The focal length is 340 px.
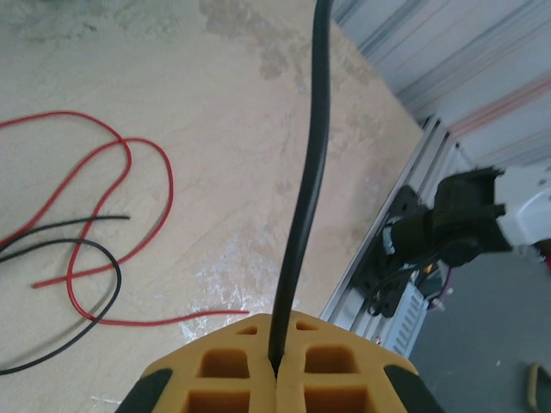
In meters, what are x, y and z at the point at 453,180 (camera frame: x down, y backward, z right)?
(-0.026, -0.363, 0.197)

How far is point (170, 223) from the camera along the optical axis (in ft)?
1.013

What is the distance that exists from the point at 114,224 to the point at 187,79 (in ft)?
0.593

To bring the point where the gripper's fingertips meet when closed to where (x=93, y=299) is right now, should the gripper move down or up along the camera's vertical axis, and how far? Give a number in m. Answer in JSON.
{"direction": "down", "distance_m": 0.040}

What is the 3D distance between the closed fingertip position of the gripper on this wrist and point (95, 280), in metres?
0.221

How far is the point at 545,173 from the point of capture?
301 mm

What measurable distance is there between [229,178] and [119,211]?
11.5 centimetres

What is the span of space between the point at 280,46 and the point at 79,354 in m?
0.424

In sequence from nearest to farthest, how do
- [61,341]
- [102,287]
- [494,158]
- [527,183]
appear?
[61,341], [102,287], [527,183], [494,158]

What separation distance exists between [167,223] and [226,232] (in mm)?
59

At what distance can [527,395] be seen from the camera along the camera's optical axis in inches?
19.56

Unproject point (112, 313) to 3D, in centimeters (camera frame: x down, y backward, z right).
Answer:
(8.6, -26.2, -12.6)

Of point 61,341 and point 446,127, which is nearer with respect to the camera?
point 61,341

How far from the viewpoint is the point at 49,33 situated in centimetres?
30.5

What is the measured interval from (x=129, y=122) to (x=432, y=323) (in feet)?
1.460

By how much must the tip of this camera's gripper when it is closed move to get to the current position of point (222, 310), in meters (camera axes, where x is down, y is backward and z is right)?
(0.063, -0.213, -0.046)

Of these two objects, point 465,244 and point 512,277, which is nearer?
point 465,244

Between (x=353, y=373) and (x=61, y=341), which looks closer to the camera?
(x=353, y=373)

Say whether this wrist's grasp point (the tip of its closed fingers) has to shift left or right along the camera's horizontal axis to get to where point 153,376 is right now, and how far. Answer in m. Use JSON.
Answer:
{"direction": "left", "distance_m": 0.023}

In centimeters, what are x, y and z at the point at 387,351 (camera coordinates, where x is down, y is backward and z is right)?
(3.0, -6.8, 2.4)

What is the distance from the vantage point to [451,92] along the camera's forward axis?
0.591m

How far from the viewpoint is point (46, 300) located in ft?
0.796

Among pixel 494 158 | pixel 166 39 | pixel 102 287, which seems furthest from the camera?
pixel 494 158

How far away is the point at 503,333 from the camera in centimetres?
51.9

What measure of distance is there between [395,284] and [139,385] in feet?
1.331

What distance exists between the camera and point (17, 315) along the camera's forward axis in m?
0.232

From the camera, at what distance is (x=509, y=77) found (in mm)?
532
